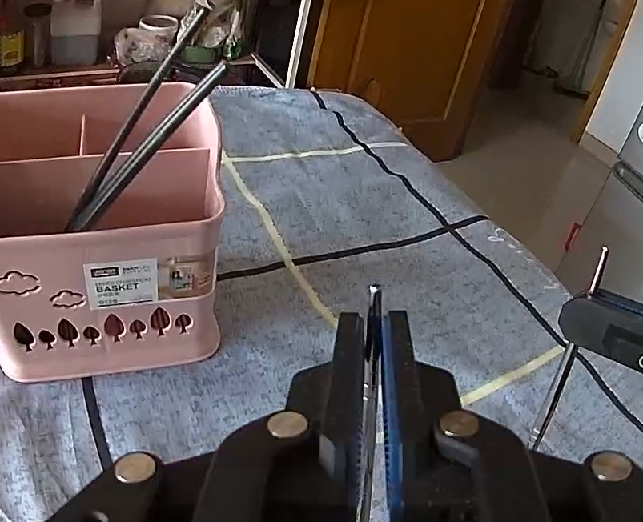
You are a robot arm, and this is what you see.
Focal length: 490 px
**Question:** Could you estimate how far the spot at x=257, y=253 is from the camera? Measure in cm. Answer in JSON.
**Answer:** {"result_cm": 37.8}

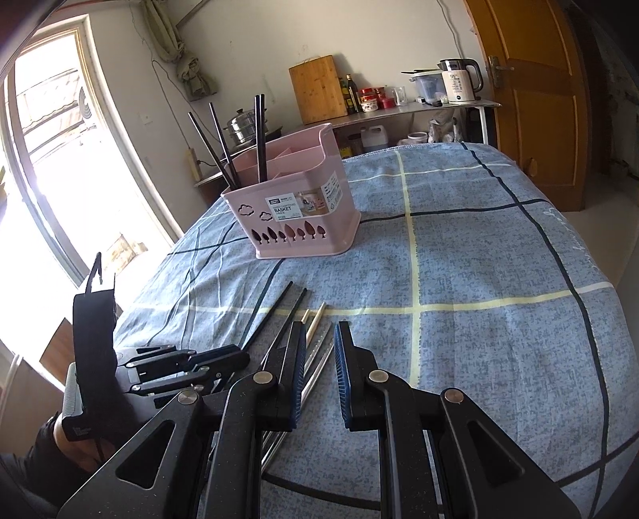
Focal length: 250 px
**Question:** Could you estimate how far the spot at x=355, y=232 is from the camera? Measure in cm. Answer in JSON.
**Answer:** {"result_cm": 31.0}

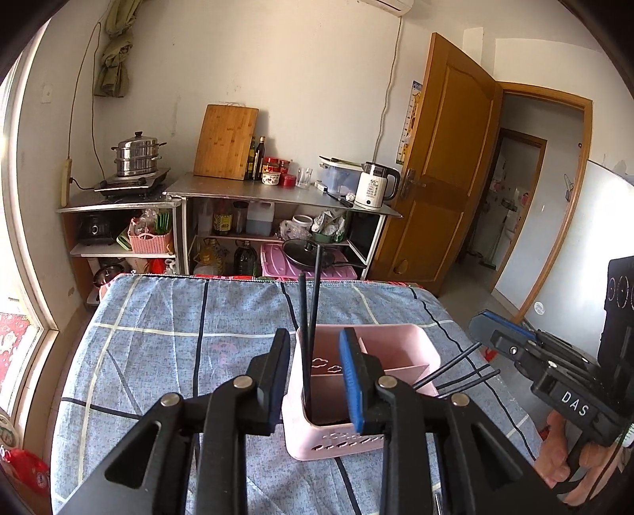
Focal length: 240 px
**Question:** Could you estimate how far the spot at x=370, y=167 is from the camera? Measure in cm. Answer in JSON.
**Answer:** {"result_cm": 112.1}

